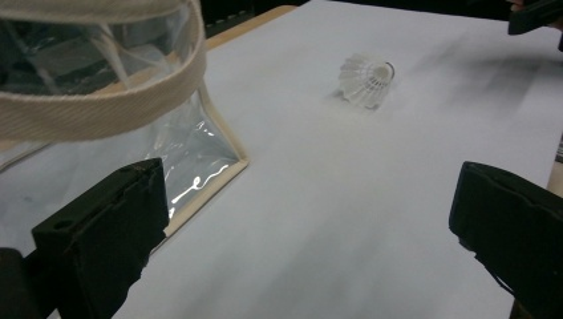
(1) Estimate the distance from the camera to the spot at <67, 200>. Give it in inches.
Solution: 10.9 in
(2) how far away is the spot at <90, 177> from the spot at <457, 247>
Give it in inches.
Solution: 13.5 in
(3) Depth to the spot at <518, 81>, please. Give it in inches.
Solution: 13.9 in
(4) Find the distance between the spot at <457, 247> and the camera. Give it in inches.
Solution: 8.3 in
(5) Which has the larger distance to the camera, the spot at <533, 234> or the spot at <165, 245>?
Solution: the spot at <165, 245>
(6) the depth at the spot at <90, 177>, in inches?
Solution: 11.7 in
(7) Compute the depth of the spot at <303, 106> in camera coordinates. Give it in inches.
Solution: 14.1 in
